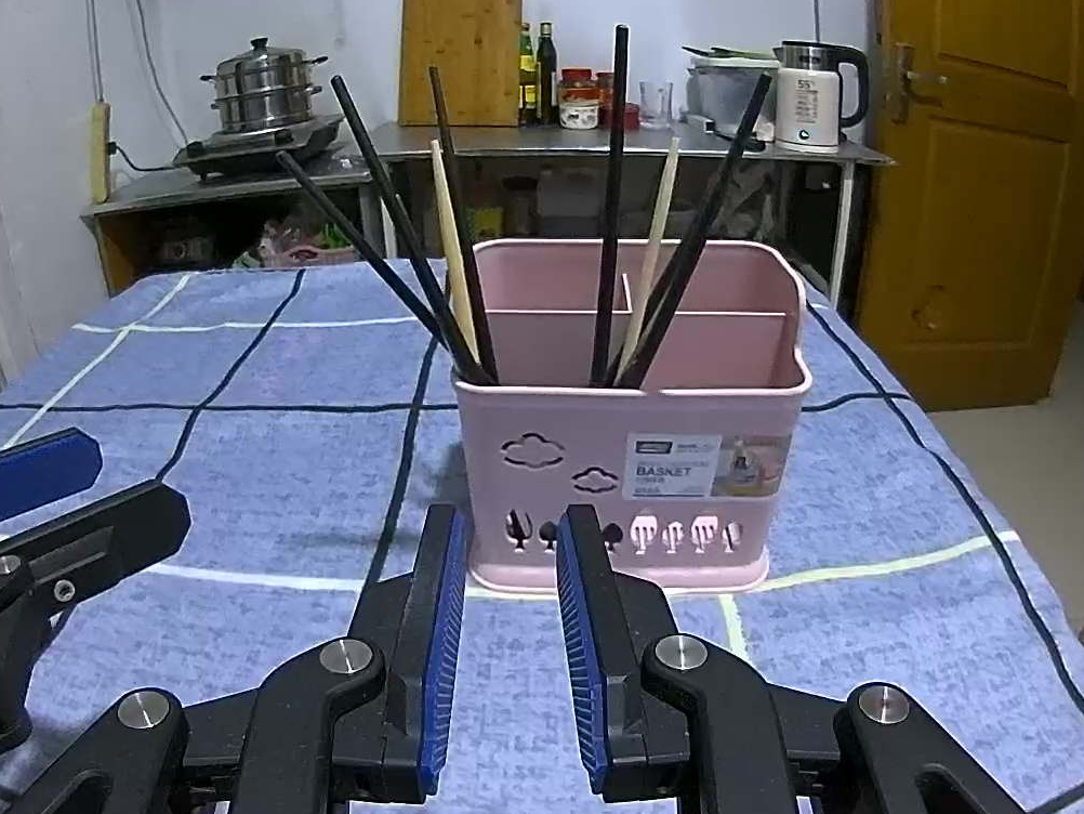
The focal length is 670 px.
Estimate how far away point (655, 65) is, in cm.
158.4
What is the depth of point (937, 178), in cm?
130.7
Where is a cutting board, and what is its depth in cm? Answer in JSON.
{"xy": [458, 8], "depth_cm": 150.9}
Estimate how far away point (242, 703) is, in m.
0.072
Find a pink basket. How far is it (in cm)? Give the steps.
Position in the image: (681, 462)
Edges: (460, 415), (797, 415)
Size in pixels = 797 − 460 = 337 px
True size ≈ 13.6 cm
Distance from the camera = focal length × true size / size in pixels = 670 × 13.6 / 337 = 27.0 cm
